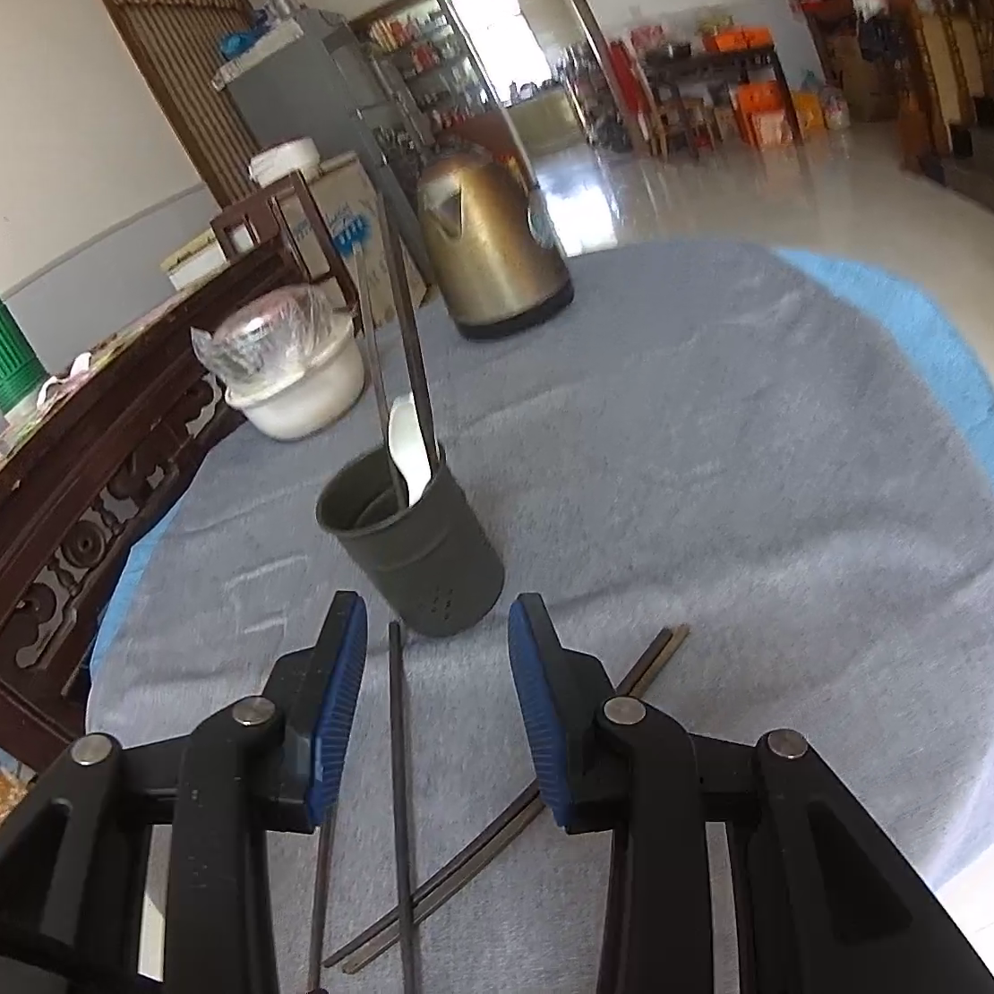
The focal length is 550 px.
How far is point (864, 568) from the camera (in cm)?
22.1
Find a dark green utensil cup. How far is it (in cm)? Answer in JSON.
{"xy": [419, 543], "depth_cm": 28.7}
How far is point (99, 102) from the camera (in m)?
1.699
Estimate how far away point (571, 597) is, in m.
0.310
